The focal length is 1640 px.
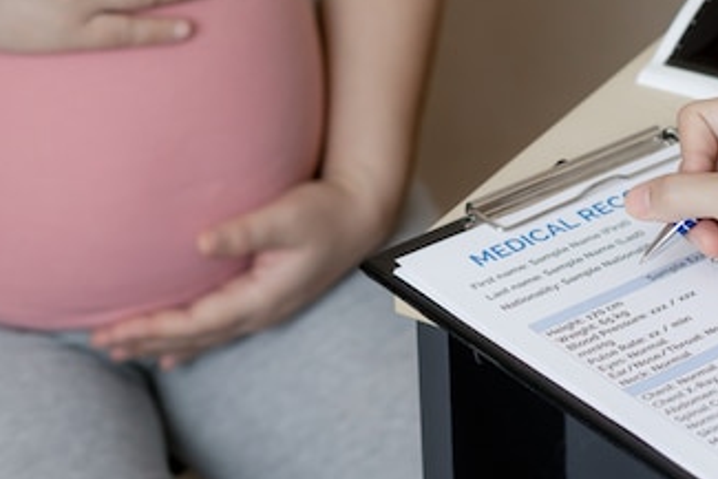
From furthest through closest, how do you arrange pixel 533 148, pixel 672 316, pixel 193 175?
pixel 193 175, pixel 533 148, pixel 672 316

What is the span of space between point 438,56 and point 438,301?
114cm

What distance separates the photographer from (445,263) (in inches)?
30.6

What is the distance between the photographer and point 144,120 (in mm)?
1009

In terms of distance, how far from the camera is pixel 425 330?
83cm

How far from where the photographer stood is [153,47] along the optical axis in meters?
1.02

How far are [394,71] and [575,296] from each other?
1.40ft

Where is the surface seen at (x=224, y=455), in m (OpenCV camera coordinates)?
(-0.09, 0.14, 1.08)

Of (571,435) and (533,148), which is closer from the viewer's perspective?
(533,148)

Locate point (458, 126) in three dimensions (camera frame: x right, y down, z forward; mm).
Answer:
(116, -132, 1909)

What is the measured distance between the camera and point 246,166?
106 cm

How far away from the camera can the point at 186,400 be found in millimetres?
1095

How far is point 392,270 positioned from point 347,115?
38 centimetres

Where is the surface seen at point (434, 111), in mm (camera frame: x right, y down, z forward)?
(88, -150, 1913)

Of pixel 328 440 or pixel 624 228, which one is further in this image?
pixel 328 440

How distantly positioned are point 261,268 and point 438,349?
26 cm

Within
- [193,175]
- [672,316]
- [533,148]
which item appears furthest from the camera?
[193,175]

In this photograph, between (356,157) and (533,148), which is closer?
(533,148)

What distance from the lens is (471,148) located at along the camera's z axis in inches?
75.3

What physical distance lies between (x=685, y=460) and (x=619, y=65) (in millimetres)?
1174

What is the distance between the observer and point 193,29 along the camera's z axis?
1028 millimetres

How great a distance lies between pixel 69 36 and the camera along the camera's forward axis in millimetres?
995

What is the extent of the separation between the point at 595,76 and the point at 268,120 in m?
0.81
